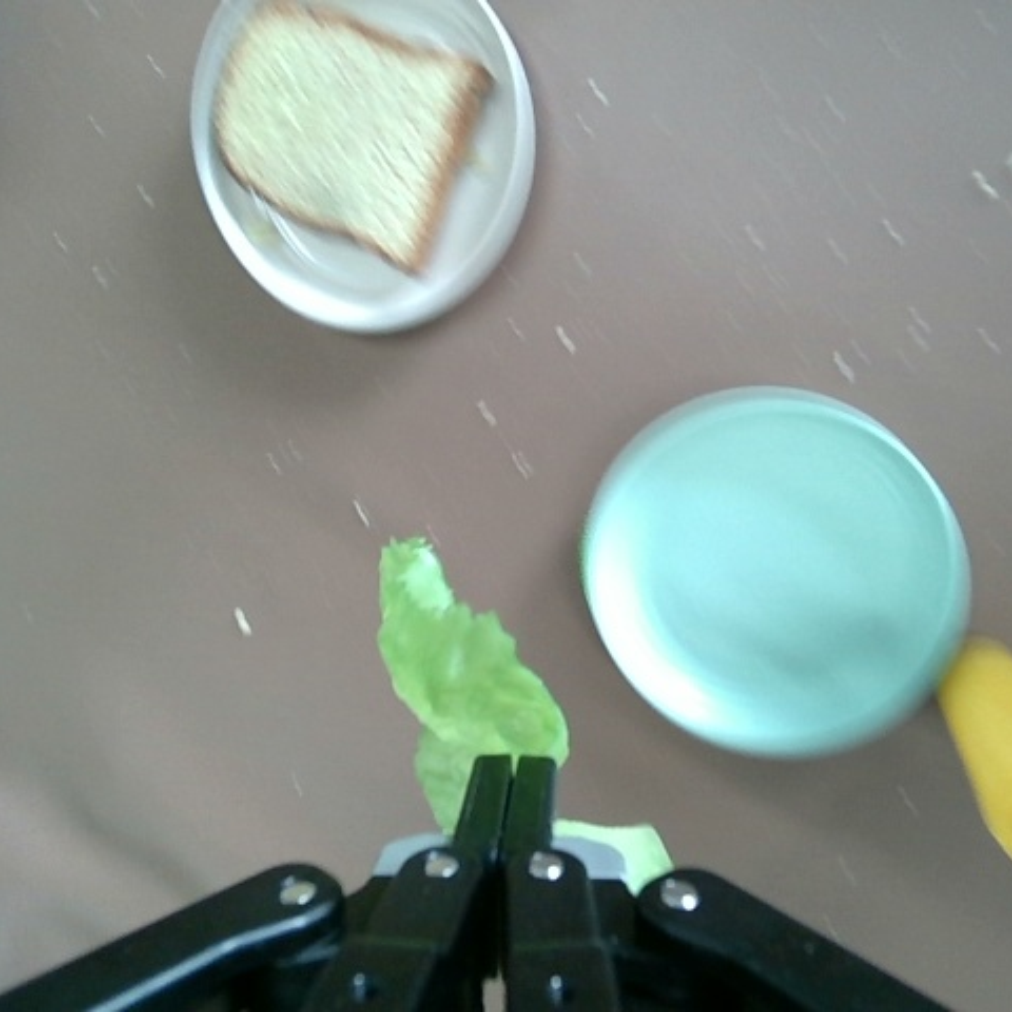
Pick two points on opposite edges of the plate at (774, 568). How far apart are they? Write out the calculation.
True size: about 19.9 cm
Edge pixels: (647, 700), (902, 445)
Apparent size = sqrt((902 - 647)^2 + (700 - 445)^2) = 361 px
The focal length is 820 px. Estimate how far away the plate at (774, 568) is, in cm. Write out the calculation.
Depth = focal length * true size / apparent size = 820 * 19.9 / 361 = 45.2 cm
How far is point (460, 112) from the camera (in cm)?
43.2
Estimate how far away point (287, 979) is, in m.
0.105
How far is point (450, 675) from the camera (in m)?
0.223
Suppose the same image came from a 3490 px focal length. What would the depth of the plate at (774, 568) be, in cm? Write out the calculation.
Depth = focal length * true size / apparent size = 3490 * 19.9 / 361 = 192.4 cm
